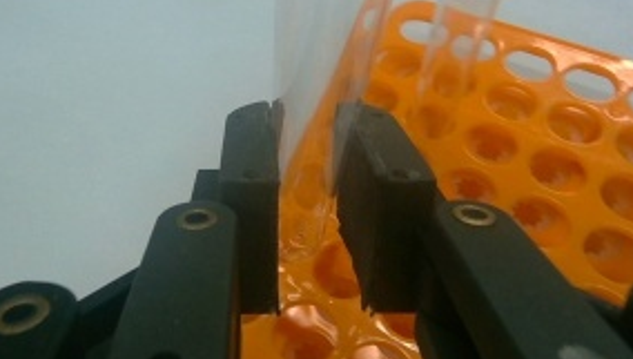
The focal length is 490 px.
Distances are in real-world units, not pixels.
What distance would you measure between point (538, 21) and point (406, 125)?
0.506 ft

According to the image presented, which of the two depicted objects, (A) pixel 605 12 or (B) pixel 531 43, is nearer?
(B) pixel 531 43

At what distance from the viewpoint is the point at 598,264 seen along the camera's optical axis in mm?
154

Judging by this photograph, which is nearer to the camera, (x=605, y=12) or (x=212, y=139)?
(x=212, y=139)

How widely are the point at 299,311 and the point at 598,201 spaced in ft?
0.33

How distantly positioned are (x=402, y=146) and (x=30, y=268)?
18.3 centimetres

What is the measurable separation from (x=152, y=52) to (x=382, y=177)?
23.0 cm

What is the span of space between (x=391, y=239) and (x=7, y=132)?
237mm

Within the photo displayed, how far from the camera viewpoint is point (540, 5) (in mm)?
289

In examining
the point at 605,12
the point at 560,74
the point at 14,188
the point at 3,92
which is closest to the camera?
the point at 560,74

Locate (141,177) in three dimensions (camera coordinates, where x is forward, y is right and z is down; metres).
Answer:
(0.225, -0.084, -0.001)

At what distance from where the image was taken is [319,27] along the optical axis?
66 mm

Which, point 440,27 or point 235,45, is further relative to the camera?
point 235,45

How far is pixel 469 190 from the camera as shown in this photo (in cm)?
17.0

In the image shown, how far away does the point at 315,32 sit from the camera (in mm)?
67

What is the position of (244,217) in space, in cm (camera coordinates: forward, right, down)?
(8.1, -1.2, 0.6)

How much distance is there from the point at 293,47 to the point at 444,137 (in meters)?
0.12

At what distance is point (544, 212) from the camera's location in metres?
0.16

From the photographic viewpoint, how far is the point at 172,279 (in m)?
0.06

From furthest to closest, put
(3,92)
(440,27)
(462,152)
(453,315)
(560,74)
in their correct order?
1. (3,92)
2. (560,74)
3. (462,152)
4. (440,27)
5. (453,315)

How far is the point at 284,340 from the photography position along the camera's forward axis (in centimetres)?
13.9

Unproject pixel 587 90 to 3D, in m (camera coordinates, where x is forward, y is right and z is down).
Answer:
(0.199, 0.106, -0.036)

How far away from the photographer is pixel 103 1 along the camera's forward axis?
0.30 meters
